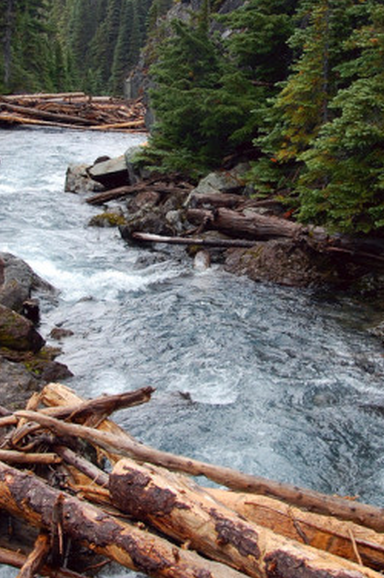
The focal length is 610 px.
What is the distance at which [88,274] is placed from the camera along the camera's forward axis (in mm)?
16156

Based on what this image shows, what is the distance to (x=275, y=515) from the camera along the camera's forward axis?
5278 mm

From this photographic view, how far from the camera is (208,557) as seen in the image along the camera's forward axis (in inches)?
198

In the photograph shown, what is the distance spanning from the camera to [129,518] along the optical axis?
5.59 m

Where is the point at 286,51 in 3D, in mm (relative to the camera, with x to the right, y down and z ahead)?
(3411, -8545, 21071)

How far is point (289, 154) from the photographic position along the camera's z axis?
54.4ft

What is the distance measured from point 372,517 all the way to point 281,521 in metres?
0.71

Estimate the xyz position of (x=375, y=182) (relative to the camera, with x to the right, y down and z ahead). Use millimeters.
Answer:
(4184, -2455, 13768)

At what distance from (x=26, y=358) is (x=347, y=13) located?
11932mm

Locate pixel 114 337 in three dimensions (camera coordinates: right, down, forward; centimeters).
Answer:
(-158, 93, 1263)

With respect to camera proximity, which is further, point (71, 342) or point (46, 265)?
point (46, 265)

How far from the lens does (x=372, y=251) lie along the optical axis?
14608 millimetres

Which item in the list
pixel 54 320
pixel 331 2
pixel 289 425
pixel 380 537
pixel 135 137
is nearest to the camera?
pixel 380 537

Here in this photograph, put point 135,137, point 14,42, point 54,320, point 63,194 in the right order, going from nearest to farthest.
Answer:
point 54,320, point 63,194, point 135,137, point 14,42

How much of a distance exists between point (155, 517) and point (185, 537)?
0.29 meters

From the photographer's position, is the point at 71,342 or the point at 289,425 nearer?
the point at 289,425

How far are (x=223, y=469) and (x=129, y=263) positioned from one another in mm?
11974

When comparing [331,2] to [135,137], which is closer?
[331,2]

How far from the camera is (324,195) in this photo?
14.2 metres

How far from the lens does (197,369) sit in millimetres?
11268

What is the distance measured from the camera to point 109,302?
1459cm

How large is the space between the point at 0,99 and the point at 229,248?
31539 mm

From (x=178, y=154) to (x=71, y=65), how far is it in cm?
5636
